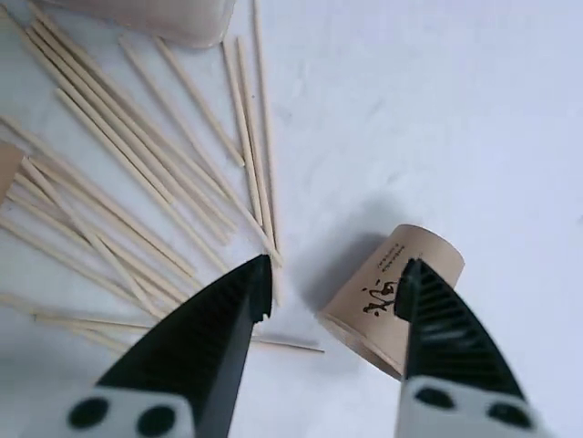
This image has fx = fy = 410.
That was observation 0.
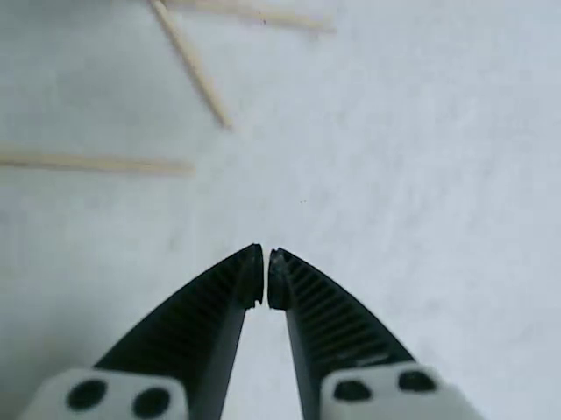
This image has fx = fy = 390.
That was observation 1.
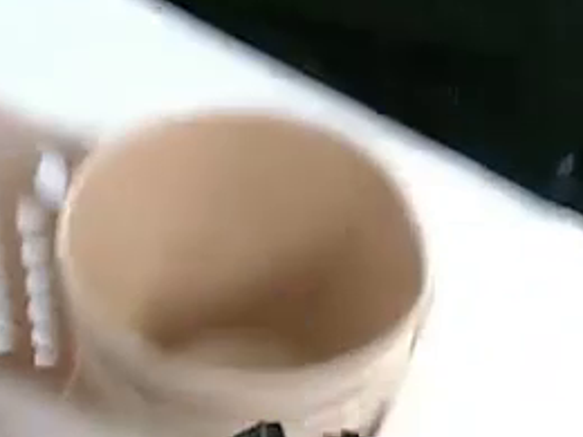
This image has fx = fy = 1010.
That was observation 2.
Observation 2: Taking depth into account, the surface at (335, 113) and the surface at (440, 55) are 282 mm apart.
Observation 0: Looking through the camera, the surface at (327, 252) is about 300 mm away.
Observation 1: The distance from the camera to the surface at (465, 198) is 236 mm.
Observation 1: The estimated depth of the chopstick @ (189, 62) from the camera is 218 mm.
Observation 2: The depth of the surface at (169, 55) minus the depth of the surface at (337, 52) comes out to -307 mm.
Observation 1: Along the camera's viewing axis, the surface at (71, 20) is 212 mm out.
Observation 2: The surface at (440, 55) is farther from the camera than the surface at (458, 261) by 304 mm.
